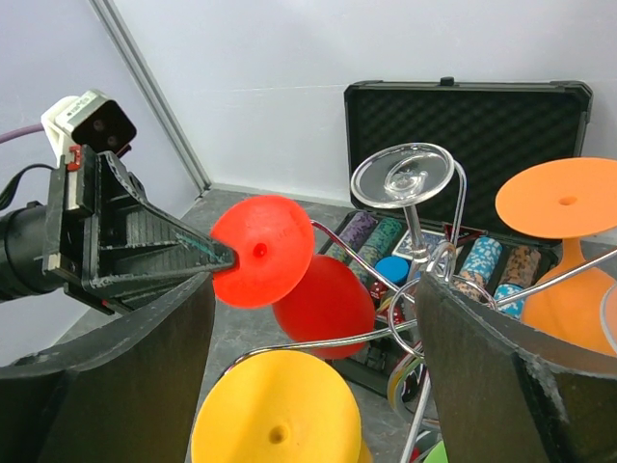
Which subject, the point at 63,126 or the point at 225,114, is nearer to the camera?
the point at 63,126

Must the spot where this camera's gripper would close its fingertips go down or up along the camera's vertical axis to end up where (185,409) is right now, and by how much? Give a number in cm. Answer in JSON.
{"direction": "down", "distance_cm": 3.2}

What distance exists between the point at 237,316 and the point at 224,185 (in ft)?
1.427

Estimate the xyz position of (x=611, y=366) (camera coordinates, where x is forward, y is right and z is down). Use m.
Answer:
(0.068, 0.051, 0.023)

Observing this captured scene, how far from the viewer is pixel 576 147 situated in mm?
486

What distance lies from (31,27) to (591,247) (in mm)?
989

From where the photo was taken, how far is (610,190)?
0.712 feet

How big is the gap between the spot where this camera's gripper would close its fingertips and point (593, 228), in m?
0.150

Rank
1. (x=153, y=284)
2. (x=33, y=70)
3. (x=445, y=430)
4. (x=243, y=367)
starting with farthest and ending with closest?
(x=33, y=70)
(x=153, y=284)
(x=243, y=367)
(x=445, y=430)

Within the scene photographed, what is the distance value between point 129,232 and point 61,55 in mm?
703

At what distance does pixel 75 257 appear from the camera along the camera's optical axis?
253mm

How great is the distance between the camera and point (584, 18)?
18.04 inches

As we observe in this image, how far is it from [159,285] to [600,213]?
0.251 m

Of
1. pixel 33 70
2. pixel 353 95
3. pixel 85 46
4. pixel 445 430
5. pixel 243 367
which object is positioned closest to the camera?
pixel 445 430

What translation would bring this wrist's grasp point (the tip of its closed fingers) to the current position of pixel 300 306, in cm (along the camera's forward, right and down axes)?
(14.4, -0.8, 3.5)

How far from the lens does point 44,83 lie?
2.532 feet

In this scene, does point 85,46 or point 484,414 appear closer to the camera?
point 484,414

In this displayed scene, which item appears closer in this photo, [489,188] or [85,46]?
[489,188]

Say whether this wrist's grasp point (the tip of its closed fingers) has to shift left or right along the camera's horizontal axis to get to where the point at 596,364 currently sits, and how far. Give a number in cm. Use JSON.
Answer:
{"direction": "right", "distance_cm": 4.7}

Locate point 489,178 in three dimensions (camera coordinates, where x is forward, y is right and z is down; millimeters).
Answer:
(577, 254, -74)

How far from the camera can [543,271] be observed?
20.62 inches

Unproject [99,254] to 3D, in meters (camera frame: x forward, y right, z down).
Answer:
(0.249, -0.124, 0.013)

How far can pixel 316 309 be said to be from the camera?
0.297m

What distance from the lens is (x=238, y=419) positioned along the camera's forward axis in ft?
0.617

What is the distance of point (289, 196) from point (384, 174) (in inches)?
25.06

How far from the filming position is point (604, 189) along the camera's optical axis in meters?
0.220

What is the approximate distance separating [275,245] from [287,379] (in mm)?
85
